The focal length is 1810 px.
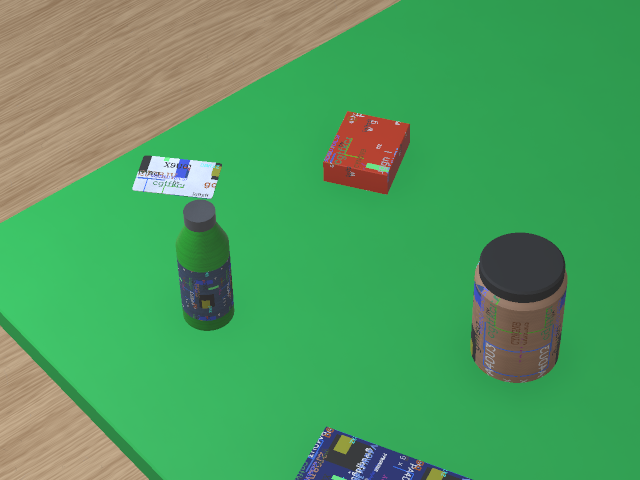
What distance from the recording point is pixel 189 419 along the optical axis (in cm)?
168.4

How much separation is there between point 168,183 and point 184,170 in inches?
0.99

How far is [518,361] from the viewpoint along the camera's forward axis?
5.503 ft

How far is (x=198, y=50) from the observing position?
10.650 feet

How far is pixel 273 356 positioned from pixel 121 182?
293mm

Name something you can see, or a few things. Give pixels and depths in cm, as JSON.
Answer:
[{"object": "card", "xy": [177, 177], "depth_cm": 190.9}, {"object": "jar", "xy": [518, 307], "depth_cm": 162.7}]

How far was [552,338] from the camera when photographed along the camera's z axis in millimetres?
1673

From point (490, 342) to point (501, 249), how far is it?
0.089 metres

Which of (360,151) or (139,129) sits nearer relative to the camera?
(360,151)

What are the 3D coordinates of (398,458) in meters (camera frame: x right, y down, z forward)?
(0.071, 0.197, 1.636)

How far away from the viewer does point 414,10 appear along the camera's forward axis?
2.097 metres

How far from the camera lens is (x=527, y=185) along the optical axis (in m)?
1.892

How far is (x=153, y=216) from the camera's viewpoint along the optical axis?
187.1cm

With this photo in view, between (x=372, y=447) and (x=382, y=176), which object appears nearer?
(x=372, y=447)

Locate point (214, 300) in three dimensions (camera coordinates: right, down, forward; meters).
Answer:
(-0.101, 0.058, 1.731)

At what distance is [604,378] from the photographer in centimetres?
170.9

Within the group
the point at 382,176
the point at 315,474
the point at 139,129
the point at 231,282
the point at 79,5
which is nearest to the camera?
the point at 315,474

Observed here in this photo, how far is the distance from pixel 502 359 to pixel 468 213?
231mm
